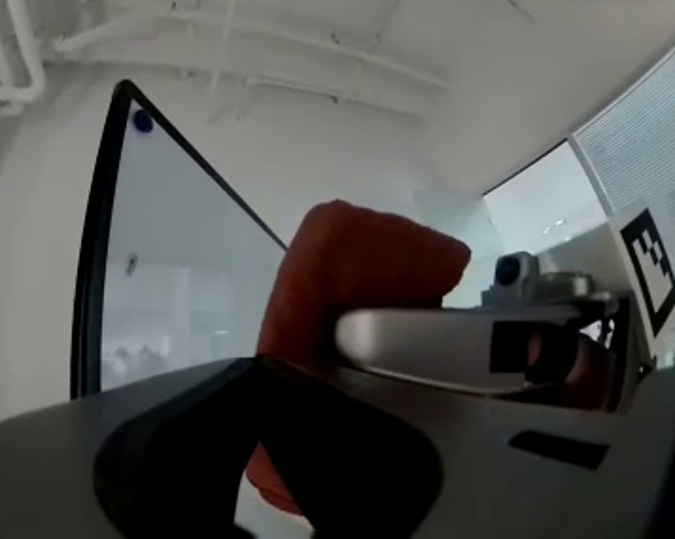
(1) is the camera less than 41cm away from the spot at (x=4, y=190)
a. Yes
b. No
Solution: b.
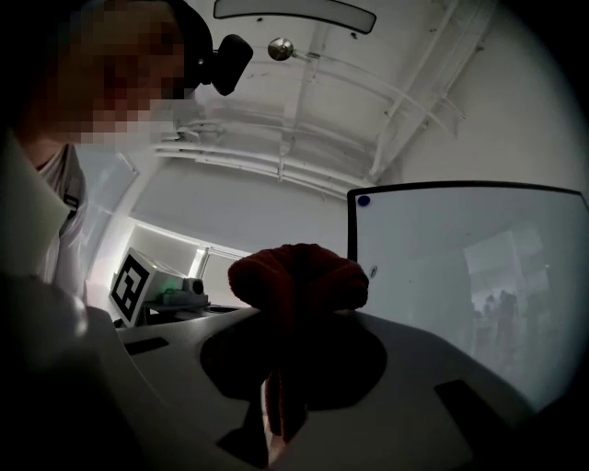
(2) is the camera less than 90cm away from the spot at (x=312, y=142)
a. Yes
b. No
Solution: b.
